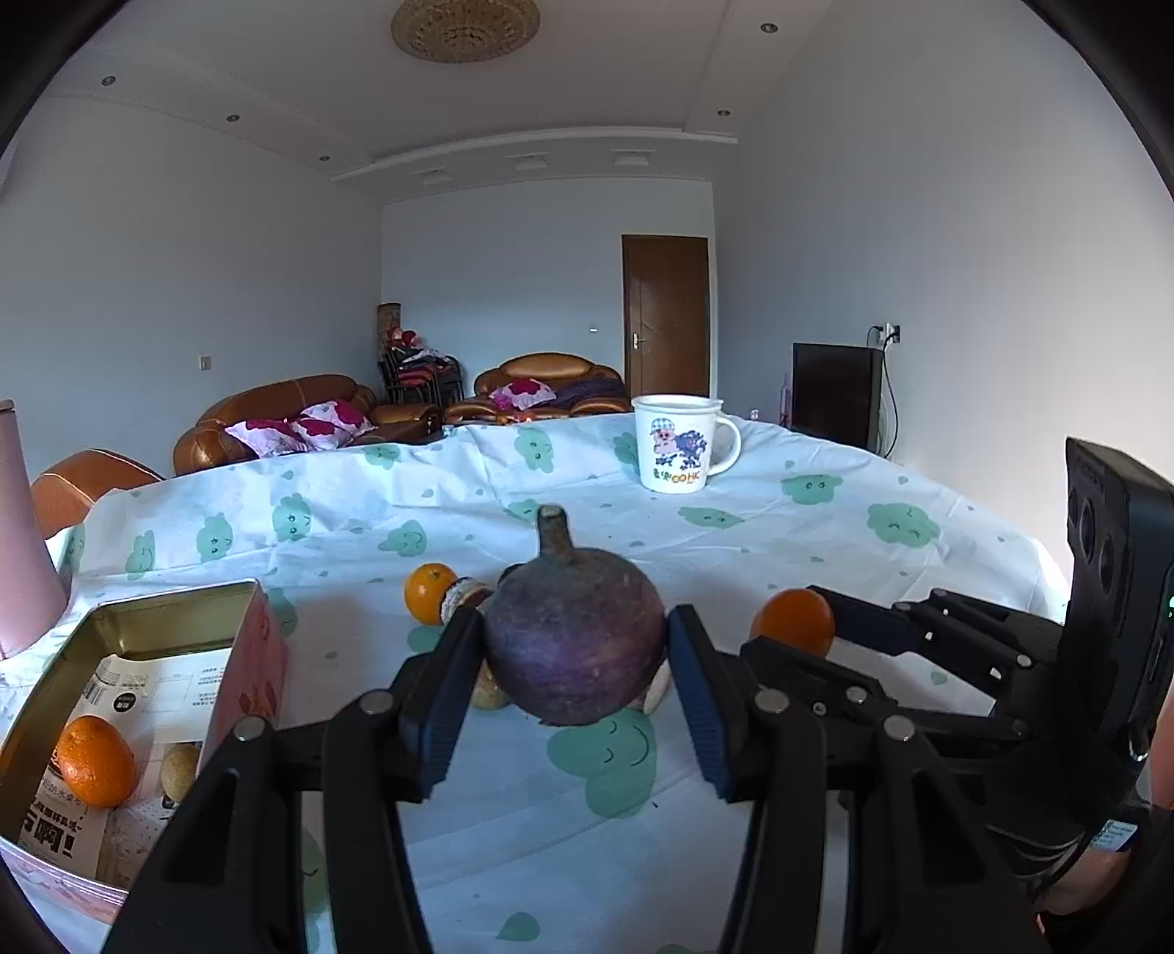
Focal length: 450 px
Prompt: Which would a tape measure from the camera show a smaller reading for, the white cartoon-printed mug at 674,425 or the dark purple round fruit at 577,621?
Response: the dark purple round fruit

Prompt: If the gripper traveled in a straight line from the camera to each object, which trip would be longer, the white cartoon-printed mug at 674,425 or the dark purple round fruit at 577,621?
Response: the white cartoon-printed mug

